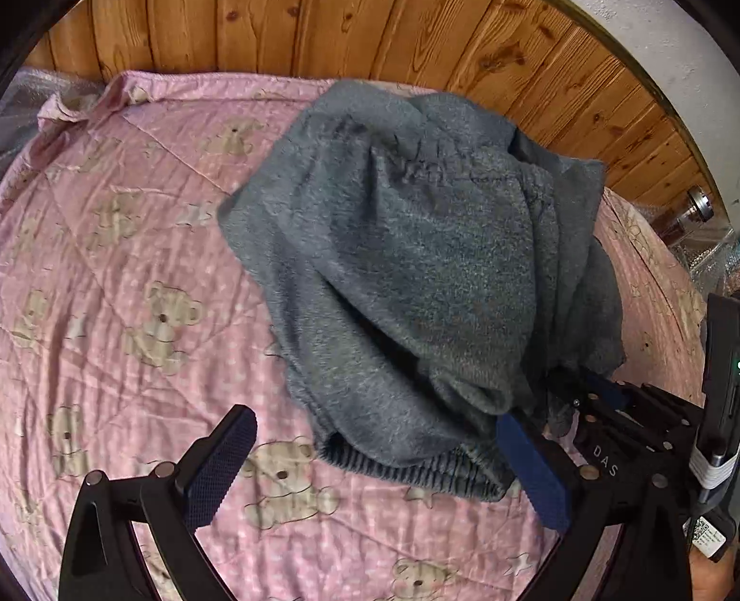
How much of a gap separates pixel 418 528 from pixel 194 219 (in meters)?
0.27

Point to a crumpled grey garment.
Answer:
(411, 279)

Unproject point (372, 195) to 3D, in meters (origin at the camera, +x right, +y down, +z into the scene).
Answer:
(0.001, -0.043, 0.115)

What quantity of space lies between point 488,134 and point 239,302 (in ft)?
0.61

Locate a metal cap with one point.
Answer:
(703, 204)

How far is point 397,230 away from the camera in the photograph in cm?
11.4

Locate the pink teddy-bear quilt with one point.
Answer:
(110, 279)

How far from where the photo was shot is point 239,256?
0.570ft

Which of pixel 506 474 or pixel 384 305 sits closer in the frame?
pixel 384 305

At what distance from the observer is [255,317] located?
0.17m

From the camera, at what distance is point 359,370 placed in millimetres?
116

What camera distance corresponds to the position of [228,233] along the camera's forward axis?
0.17 m

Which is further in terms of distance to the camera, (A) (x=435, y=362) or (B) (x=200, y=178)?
(B) (x=200, y=178)

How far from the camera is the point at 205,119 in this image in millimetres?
223

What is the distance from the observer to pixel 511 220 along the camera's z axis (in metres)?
0.11

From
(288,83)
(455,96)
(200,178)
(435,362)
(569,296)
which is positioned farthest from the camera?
(288,83)

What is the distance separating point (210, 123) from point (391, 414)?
30.3 cm

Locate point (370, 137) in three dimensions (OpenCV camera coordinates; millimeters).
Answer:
(0, -74, 117)

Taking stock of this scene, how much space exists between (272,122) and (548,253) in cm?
26.0

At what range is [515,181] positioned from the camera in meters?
0.12
